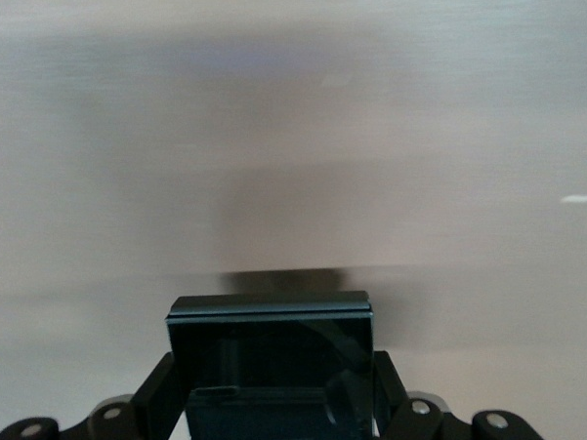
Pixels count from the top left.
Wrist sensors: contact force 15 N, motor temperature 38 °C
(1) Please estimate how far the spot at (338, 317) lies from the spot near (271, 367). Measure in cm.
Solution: 3.1 cm
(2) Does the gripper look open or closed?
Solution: It looks closed
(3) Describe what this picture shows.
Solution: A black gripper with bolted linkages on both sides is seen at the bottom edge in front of a plain, greyish, slightly reflective surface with soft shadows and reflections.
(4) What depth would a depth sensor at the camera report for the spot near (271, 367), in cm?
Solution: 13.3 cm
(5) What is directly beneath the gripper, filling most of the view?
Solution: A plain, pale, slightly shiny surface
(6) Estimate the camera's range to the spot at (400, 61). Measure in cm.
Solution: 12.4 cm
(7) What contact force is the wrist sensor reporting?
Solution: 15 N
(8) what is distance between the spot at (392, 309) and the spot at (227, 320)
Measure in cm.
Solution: 7.5 cm
